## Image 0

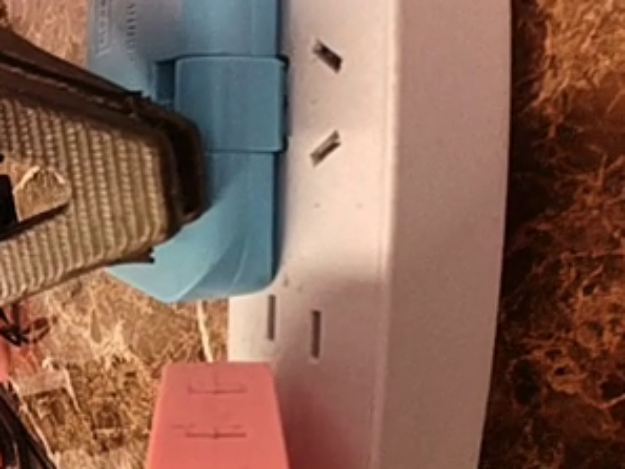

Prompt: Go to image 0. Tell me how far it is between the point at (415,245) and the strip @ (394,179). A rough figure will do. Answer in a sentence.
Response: From the point at (415,245) to the strip @ (394,179) it is 1 cm.

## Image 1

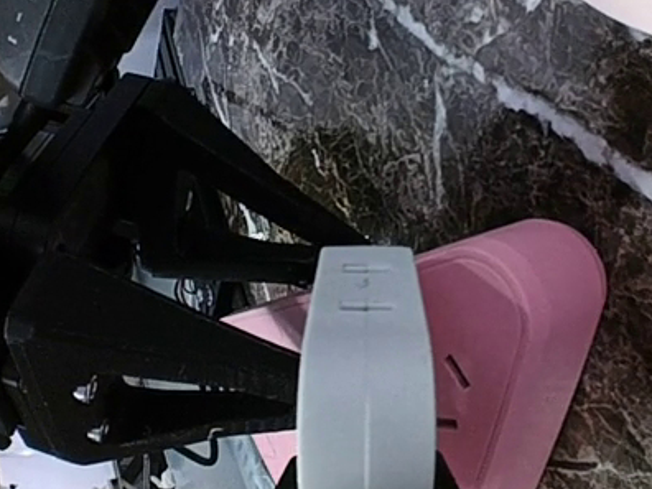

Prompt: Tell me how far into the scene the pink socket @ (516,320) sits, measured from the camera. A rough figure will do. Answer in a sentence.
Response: The pink socket @ (516,320) has a depth from the camera of 9 cm.

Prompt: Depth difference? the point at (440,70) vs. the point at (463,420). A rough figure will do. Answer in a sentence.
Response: Along the depth axis, the point at (440,70) lies beyond the point at (463,420) by 5 cm.

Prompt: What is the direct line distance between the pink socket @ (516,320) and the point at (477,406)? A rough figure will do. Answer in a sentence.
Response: Measured in 3D, the distance from the pink socket @ (516,320) to the point at (477,406) is 2 cm.

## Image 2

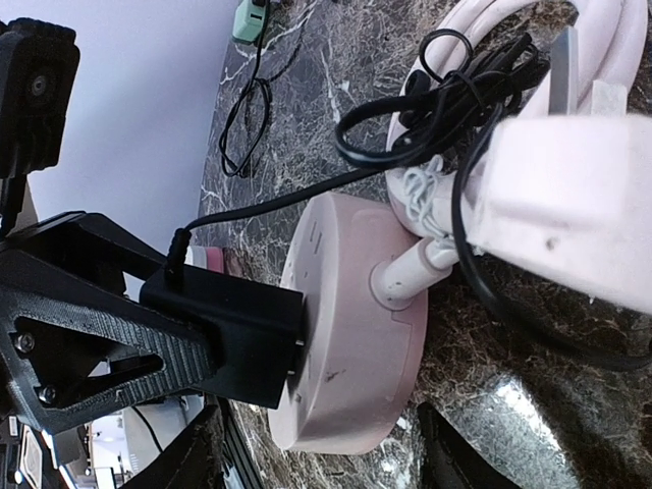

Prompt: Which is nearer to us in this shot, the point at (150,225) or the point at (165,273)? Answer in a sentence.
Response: Between the point at (150,225) and the point at (165,273), the lens is nearest to the point at (165,273).

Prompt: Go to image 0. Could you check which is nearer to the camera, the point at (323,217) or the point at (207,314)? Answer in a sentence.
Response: Of the point at (323,217) and the point at (207,314), nearest the camera position is the point at (323,217).

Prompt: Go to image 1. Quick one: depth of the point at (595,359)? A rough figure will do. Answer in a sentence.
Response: From the lens, the point at (595,359) is about 11 cm away.

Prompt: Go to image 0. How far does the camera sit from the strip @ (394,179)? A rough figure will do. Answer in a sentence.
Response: The camera is separated from the strip @ (394,179) by 9 cm.

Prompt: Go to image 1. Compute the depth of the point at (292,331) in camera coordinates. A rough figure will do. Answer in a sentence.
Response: The distance between the lens and the point at (292,331) is 15 cm.

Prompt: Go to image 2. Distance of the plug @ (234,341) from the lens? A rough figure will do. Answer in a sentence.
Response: The camera sees the plug @ (234,341) at a depth of 10 cm.

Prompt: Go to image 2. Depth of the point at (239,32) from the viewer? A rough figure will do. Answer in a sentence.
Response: The point at (239,32) lies at roughly 31 cm from the camera.

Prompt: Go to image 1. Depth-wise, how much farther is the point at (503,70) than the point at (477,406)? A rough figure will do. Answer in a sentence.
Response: The offset in depth of the point at (503,70) relative to the point at (477,406) is 3 cm.

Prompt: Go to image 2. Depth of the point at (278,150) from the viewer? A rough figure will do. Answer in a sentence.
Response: The point at (278,150) is at a depth of 27 cm.

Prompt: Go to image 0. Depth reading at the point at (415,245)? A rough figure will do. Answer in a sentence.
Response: The distance between the camera and the point at (415,245) comes out to 10 cm.

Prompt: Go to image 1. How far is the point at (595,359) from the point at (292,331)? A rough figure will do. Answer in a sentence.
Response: Going straight from the point at (595,359) to the point at (292,331) covers 8 cm.

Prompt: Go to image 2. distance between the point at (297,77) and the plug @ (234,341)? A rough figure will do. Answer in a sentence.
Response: The real-world distance between the point at (297,77) and the plug @ (234,341) is approximately 21 cm.

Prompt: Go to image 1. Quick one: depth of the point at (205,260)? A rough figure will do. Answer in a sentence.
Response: The point at (205,260) has a depth from the camera of 17 cm.

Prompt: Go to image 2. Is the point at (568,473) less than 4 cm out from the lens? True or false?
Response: false

